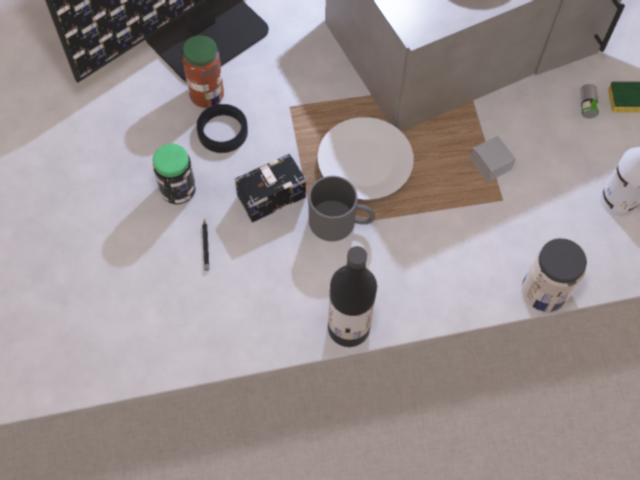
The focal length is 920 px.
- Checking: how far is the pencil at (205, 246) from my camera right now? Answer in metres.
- 1.70 meters.
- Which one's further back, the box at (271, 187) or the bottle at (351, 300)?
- The box.
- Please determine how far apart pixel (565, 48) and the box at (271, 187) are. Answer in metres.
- 0.66 meters.
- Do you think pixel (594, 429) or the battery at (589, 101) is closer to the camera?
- The battery at (589, 101).
